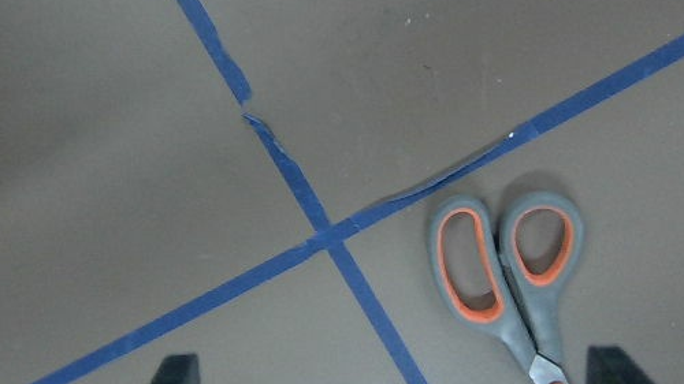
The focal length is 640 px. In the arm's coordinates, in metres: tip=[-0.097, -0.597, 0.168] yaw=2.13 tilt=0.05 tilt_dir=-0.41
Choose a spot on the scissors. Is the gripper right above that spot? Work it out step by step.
Scissors: at (505, 297)
Going straight down, the gripper lands at: (380, 203)
Offset right in the image ≈ 0.064 m
Offset up in the image ≈ -0.049 m
Image right, in the arm's axes = (cos(yaw), sin(yaw)) = (cos(2.13), sin(2.13)) = (-0.531, 0.848)
Image up, in the arm's axes = (-sin(yaw), cos(yaw)) = (-0.848, -0.531)
Move = offset right · image right + offset up · image up = 0.064 · (-0.531, 0.848) + (-0.049) · (-0.848, -0.531) = (0.008, 0.080) m
Target = tip + move = (-0.097, -0.597) + (0.008, 0.080) = (-0.089, -0.517) m
Length of the move = √(0.008² + 0.080²) = 0.080 m
Lined up (within 0.02 m)? 0.080 ≥ 0.02, so no
